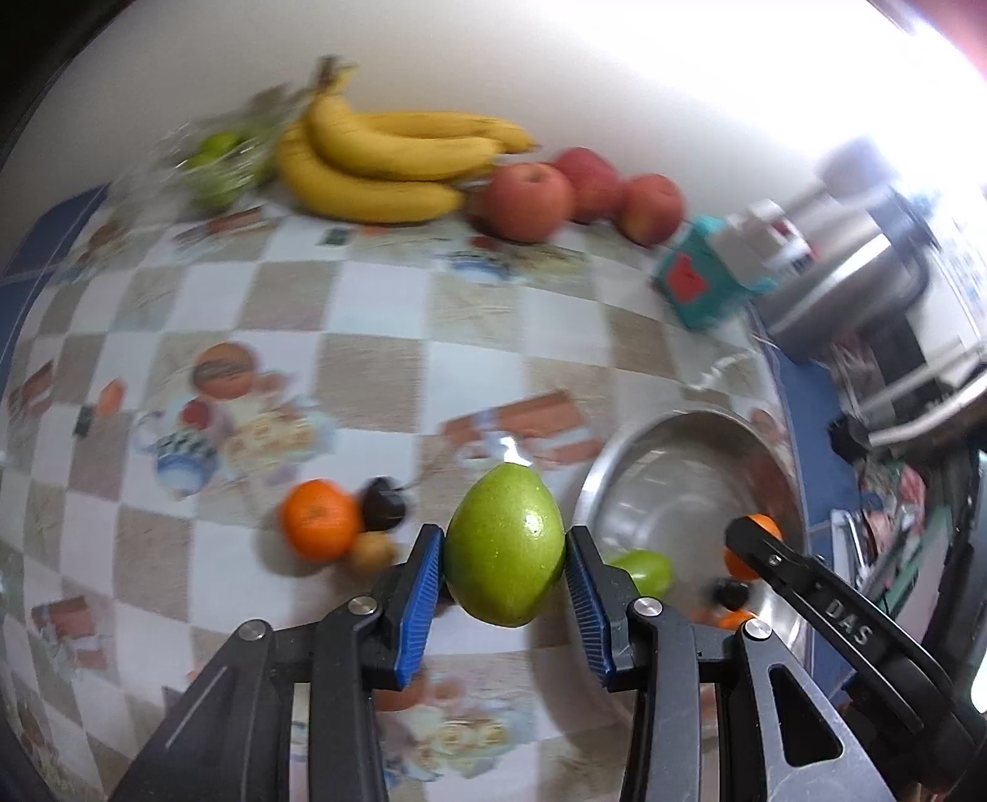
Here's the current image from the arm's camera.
### From the camera's view, which side of the orange near column 320, row 516 should I push, left or right, to slide it toward the green fruit near column 505, row 538?
1. right
2. left
2

### If the image were rotated 90 degrees counterclockwise, would the orange near column 320, row 516 be below or above the green fruit near column 505, row 538?
1. above
2. below
2

### A rangefinder aimed at the orange near column 320, row 516 accidentally measured the green fruit near column 505, row 538 instead. Is the resulting reading for the orange near column 320, row 516 too low or too high?
1. too low
2. too high
1

